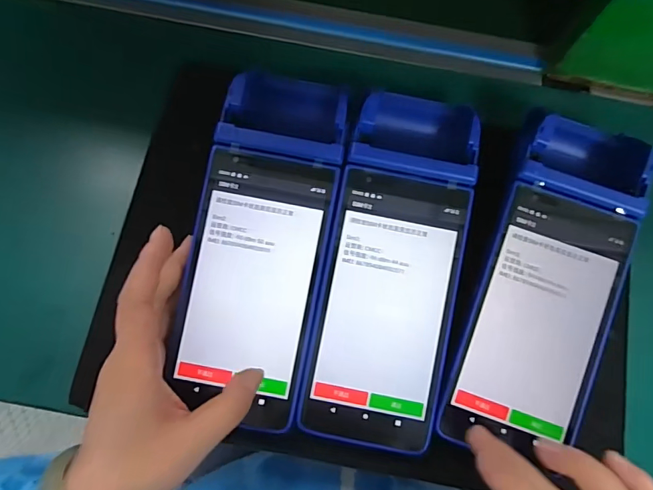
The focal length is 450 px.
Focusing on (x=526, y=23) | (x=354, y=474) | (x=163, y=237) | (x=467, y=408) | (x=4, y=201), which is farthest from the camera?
(x=4, y=201)

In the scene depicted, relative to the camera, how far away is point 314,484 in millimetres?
336

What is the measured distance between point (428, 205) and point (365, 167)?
0.147ft

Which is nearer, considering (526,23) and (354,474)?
(354,474)

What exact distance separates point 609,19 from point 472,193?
6.07 inches

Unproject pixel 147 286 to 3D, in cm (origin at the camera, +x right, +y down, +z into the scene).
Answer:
(-9.2, 2.1, 23.0)

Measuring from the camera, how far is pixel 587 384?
0.870ft

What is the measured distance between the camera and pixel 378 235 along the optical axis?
273 millimetres

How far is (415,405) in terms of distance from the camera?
26.5cm

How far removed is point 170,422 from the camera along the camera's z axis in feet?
0.719

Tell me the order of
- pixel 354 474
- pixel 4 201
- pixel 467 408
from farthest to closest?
pixel 4 201, pixel 354 474, pixel 467 408

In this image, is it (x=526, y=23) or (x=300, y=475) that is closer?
(x=300, y=475)

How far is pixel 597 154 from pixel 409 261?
6.61 inches

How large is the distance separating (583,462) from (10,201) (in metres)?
0.515

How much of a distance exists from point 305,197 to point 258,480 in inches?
8.76

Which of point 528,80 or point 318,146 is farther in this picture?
point 528,80

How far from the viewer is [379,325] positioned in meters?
0.271

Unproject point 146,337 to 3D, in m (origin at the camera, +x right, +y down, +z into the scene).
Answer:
(-0.090, 0.046, 0.226)

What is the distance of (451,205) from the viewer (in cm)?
27.3

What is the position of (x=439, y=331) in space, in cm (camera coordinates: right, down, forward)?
(6.8, 5.1, 26.8)

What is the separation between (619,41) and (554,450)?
27.2 centimetres

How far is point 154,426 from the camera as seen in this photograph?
0.212 metres

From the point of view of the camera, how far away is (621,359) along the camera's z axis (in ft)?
0.972
